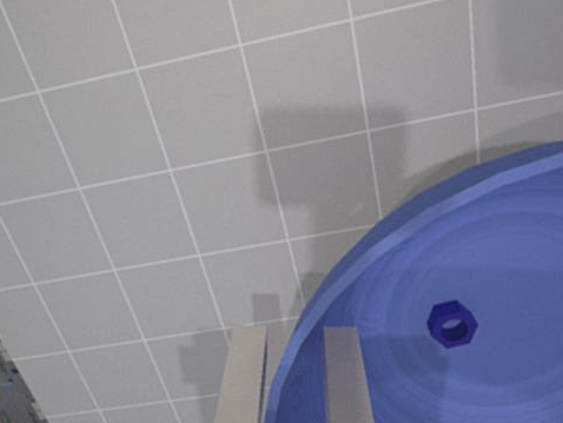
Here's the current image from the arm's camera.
From the camera, how far is the point at 8,206? No need to be exact.
Answer: 18cm
From the camera, how far is the bowl seen at 490,271? No need to be exact.
Answer: 18cm
From the camera, how far is the nut seen at 454,332? No need to be exact.
Answer: 18cm
From the camera, how far is the point at 434,252? No need to be exact.
Answer: 17cm
